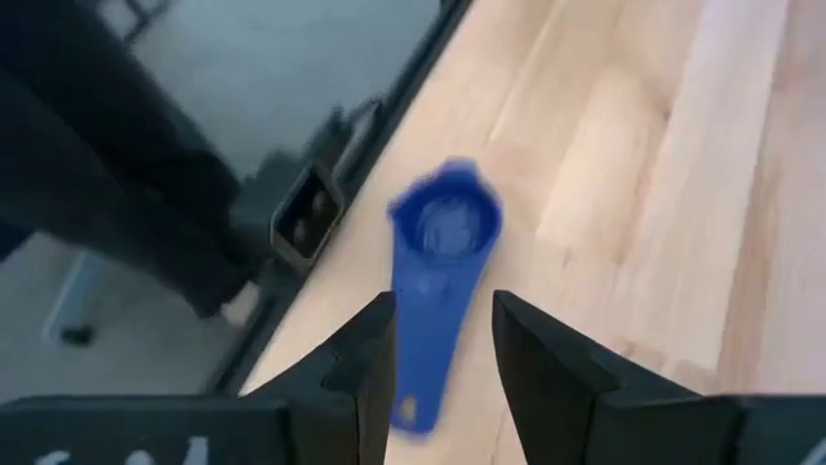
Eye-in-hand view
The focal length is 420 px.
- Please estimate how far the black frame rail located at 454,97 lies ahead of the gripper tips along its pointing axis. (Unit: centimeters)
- 18.3 cm
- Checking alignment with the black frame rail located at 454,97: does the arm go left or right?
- right
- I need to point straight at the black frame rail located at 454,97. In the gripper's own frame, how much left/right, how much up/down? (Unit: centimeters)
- right by 1.9 cm, then up by 4.4 cm
